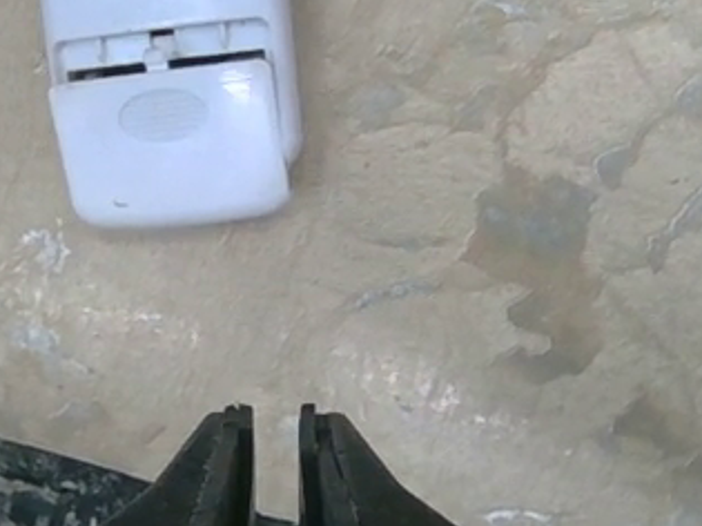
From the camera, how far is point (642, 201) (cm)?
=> 21.4 cm.
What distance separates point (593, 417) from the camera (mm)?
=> Maybe 225 mm.
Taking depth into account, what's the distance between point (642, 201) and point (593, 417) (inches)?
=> About 2.0 in.
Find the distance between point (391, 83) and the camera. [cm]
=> About 21.6 cm from the camera.
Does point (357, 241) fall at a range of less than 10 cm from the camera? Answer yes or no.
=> no
